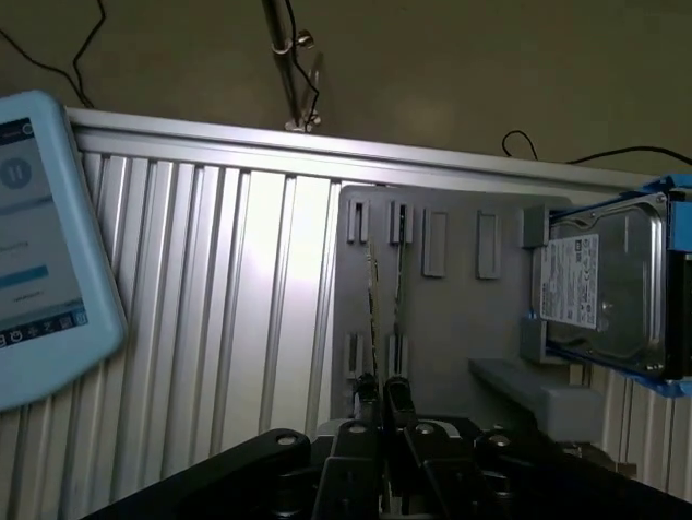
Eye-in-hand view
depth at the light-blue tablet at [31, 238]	32 centimetres
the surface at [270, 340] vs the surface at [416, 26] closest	the surface at [270, 340]
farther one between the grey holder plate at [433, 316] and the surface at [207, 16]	the surface at [207, 16]
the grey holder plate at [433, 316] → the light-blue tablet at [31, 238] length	32 centimetres
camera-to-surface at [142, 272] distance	36 centimetres
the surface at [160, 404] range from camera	36 centimetres
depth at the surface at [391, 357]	34 centimetres
